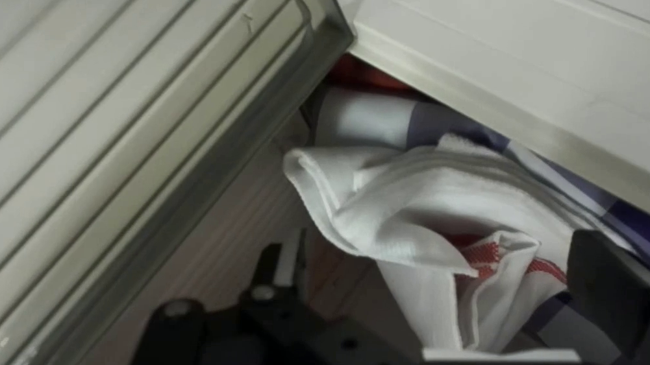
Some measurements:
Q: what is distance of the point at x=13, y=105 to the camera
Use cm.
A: I'd estimate 11.3 centimetres.
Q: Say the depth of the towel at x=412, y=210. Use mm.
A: About 199 millimetres from the camera.
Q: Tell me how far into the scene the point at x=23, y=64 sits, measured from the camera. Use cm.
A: 11.1 centimetres from the camera.
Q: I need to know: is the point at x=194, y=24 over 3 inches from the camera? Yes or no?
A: Yes.
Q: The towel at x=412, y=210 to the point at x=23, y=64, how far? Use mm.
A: The distance is about 141 millimetres.
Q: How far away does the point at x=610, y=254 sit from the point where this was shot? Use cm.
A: Estimated at 13.4 centimetres.
